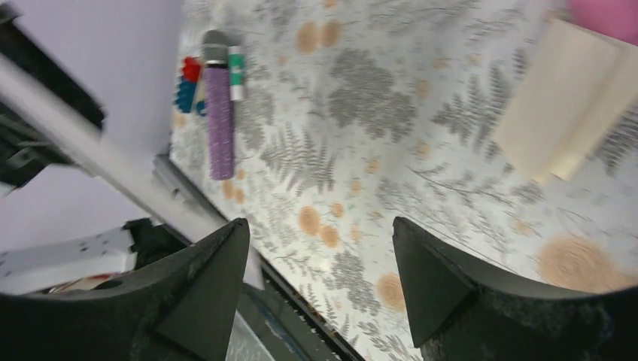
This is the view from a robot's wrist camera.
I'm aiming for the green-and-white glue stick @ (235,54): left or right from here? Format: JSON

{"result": "left"}

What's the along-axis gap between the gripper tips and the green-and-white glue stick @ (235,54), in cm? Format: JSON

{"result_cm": 39.8}

